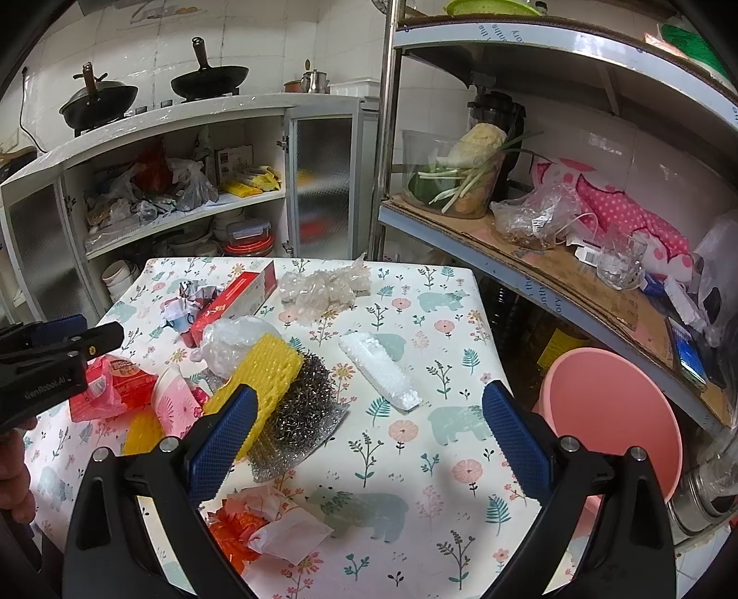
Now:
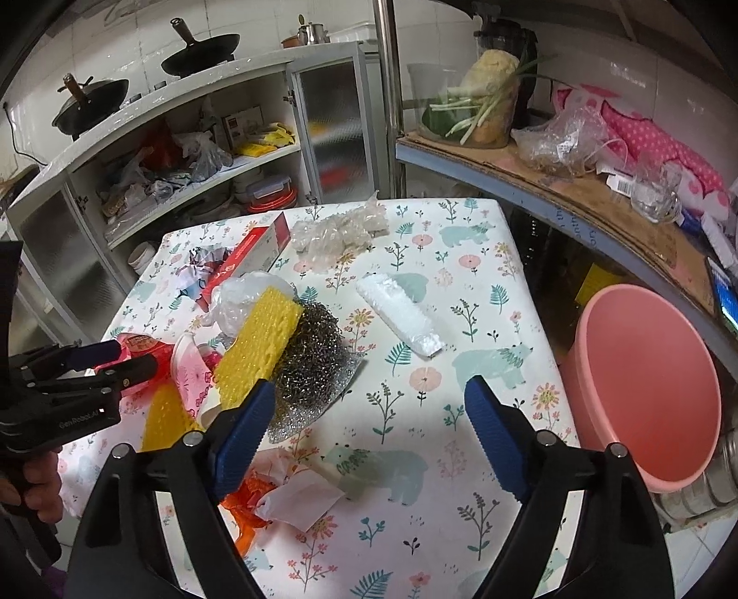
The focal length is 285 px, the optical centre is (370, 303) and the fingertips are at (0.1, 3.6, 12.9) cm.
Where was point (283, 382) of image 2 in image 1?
[278, 424]
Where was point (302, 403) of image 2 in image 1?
[291, 446]
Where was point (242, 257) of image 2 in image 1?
[232, 299]
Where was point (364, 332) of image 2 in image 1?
[346, 385]
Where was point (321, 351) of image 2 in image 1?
[314, 399]
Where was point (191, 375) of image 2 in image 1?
[177, 408]
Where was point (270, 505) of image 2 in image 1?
[266, 539]
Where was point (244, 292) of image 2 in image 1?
[239, 335]
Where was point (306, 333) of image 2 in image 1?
[301, 381]
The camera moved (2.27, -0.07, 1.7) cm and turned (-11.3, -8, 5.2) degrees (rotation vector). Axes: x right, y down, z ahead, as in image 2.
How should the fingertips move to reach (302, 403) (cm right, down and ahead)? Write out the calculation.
In image 1: (291, 446)
Lens distortion: too large to triangulate
Depth by eye: about 17.0 cm
Right of the camera: about -4.3 cm
Down from the camera: about 6.4 cm
Offset = (right, down, depth) - fingertips = (-4.3, 6.4, 17.0) - (0.1, 3.6, 12.9) = (-4.4, 2.8, 4.1) cm
Would the fingertips close on that exact spot? no
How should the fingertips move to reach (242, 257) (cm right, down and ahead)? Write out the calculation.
In image 1: (232, 299)
Lens distortion: small
With the camera's turn undone = (232, 299) rotated by (11.3, 8, -5.2) degrees = (274, 254)
Shift in x = 274 - 242 = 32 px
Pixels from centre = 274 - 370 = -96 px
Depth = (focal length * move right - pixels from centre * move ahead) / shift = (285 * 2.27 - (-96) * 1.7) / 32 = (646.95 - (-163.2)) / 32 = 810.15 / 32 = 25.3 cm
Right of the camera: about -12.3 cm
Down from the camera: about -4.4 cm
Offset = (right, down, depth) - fingertips = (-12.3, -4.4, 25.3) - (0.1, 3.6, 12.9) = (-12.4, -8.0, 12.4) cm
Would the fingertips close on that exact spot? no
